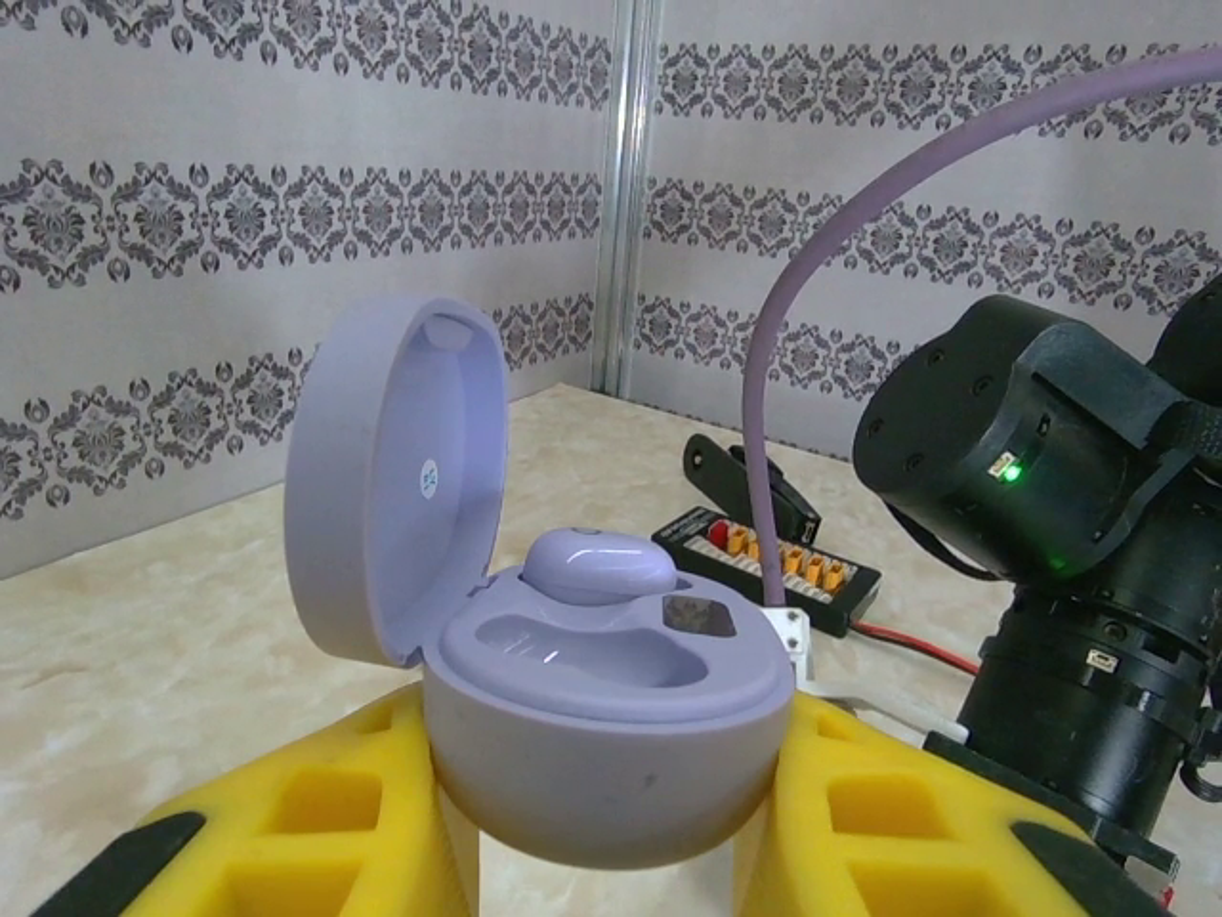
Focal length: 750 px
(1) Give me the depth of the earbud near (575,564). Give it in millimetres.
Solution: Roughly 97 millimetres from the viewpoint.
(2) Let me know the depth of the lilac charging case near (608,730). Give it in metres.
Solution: Somewhere near 0.063 metres.
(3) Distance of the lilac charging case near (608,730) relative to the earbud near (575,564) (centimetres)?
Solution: About 3.6 centimetres apart.
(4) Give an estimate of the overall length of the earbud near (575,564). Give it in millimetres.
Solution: I'd put the earbud near (575,564) at 20 millimetres.
